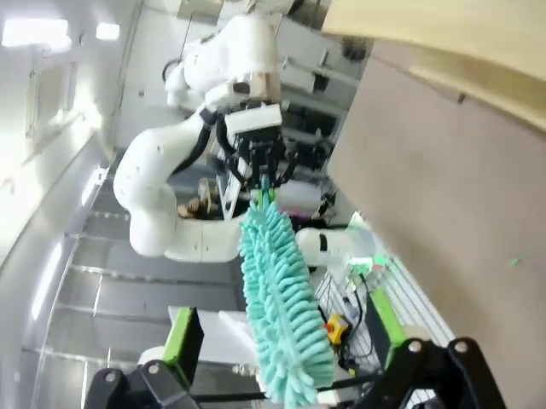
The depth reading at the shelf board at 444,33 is 0.19 m.
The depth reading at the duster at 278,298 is 0.29 m.
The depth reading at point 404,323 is 0.76 m.
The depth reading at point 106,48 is 3.32 m.
